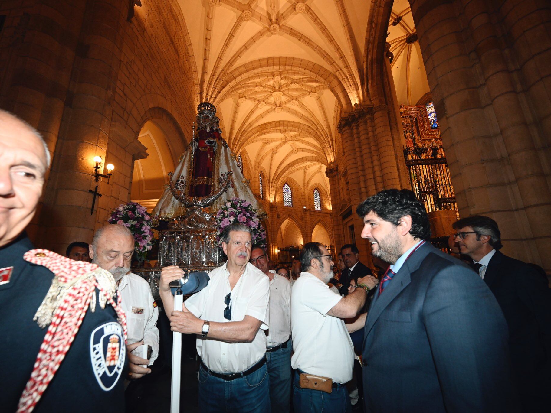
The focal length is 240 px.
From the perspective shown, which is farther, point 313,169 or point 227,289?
point 313,169

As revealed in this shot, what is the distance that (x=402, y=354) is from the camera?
1.29 meters

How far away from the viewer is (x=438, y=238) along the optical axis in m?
6.87

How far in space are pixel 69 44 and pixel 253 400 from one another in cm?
681

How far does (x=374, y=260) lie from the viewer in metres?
4.27

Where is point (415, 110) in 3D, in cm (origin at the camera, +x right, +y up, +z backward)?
(810, 560, -1446)

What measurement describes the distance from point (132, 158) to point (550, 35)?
7.53m

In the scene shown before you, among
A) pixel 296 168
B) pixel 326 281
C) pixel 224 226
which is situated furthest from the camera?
pixel 296 168

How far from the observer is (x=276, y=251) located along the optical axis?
21.1 meters

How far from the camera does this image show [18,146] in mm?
674

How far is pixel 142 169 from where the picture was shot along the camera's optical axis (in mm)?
8622

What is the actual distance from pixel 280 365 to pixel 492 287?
218 cm

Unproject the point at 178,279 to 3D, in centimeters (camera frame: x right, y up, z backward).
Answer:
(-57, -43, -137)

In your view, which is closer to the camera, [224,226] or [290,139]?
[224,226]

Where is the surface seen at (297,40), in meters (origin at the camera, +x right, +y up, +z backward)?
(1.08, 8.45, -12.27)

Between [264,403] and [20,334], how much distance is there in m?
1.82

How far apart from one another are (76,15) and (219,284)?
659 cm

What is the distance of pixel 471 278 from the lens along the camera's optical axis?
1.20 metres

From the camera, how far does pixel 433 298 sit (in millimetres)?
1191

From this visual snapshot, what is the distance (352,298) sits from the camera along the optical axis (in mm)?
1794

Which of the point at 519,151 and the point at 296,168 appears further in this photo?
the point at 296,168

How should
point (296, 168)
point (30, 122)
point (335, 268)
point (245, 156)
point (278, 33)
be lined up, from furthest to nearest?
point (296, 168) → point (245, 156) → point (278, 33) → point (335, 268) → point (30, 122)

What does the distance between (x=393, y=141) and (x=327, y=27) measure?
645 centimetres
